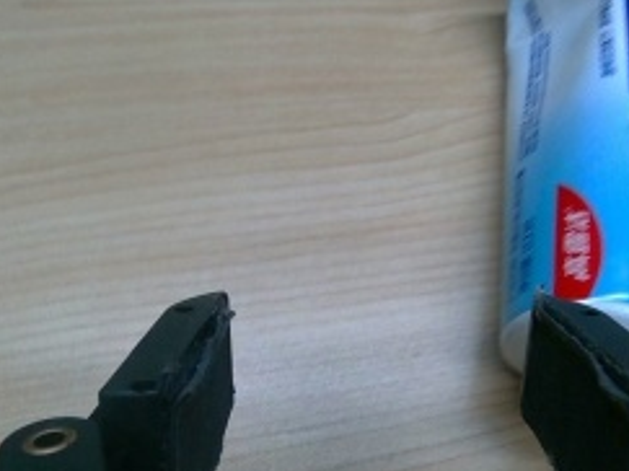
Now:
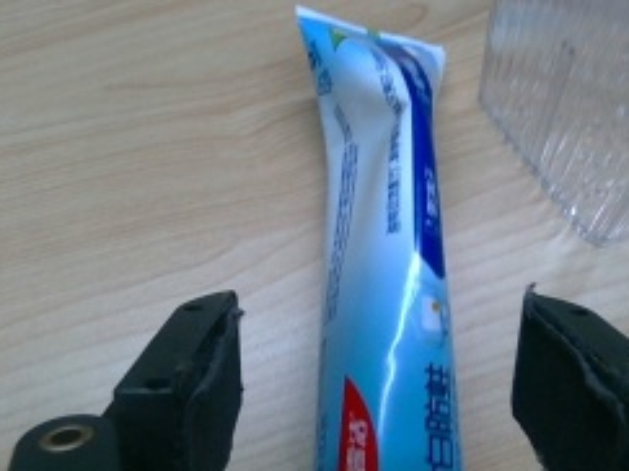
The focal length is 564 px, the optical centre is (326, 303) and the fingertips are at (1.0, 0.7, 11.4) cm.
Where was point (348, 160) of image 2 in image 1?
[537, 46]
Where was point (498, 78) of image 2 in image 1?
out of view
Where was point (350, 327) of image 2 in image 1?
[558, 148]
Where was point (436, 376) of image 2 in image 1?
out of view
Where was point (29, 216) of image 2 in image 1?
[214, 64]
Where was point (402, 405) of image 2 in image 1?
[622, 200]
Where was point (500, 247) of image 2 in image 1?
out of view
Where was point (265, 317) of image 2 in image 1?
[438, 172]
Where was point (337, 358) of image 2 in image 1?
[542, 176]
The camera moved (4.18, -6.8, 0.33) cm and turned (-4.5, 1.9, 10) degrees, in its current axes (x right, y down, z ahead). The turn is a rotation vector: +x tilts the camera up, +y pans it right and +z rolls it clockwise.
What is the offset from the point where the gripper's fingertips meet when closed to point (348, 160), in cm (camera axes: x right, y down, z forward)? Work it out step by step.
Same point in image 1: (537, 46)
Lens distortion: small
Without the rotation = (537, 46) rotated by (4.5, -1.9, -10) degrees = (471, -39)
Parallax in y = -39 − 160 = -199 px
Pixels from centre = -39 − 303 = -342 px
Depth = (focal length × move down − pixels from centre × move ahead) / parallax = (564 × (-6.8) − (-342) × 0.33) / (-199) = (-3835.2 − (-112.86)) / (-199) = -3722.34 / (-199) = 18.7 cm
Right of the camera = (x − centre x) × depth / focal length = (348 − 326) × 18.7 / 564 = 0.7 cm
Down from the camera = (y − centre y) × depth / focal length = (160 − 303) × 18.7 / 564 = -4.7 cm
Offset = (right, down, depth) − fingertips = (0.7, -4.7, 18.7) − (1.0, 0.7, 11.4) = (-0.3, -5.4, 7.3) cm
Between the fingers? no
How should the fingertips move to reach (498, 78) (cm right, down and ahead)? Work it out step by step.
Same point in image 1: out of view, so can't triangulate
Estimated depth ≈ 19.5 cm
Right of the camera = (x − centre x) × depth / focal length = (498 − 326) × 19.5 / 564 = 5.9 cm
Down from the camera = (y − centre y) × depth / focal length = (78 − 303) × 19.5 / 564 = -7.8 cm
Offset = (right, down, depth) − fingertips = (5.9, -7.8, 19.5) − (1.0, 0.7, 11.4) = (4.9, -8.5, 8.1) cm
Between the fingers? no
